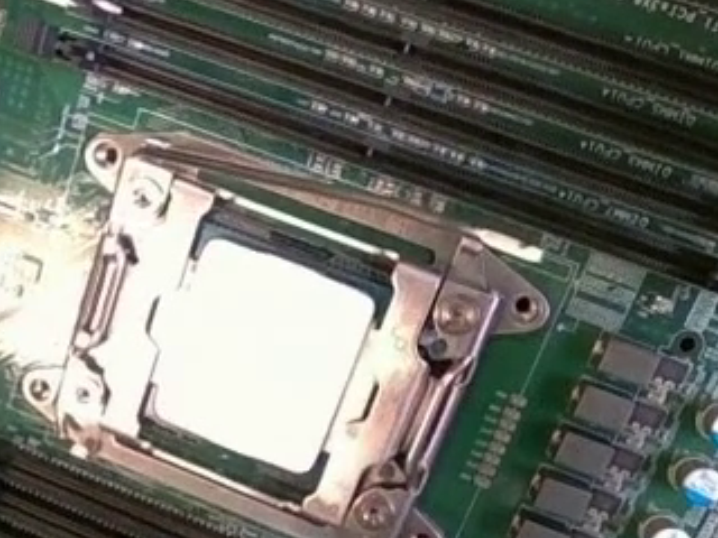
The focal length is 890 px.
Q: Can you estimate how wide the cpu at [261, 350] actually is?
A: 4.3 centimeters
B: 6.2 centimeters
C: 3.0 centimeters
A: A
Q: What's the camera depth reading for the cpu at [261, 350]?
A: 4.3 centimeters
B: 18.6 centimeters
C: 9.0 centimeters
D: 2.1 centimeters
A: B
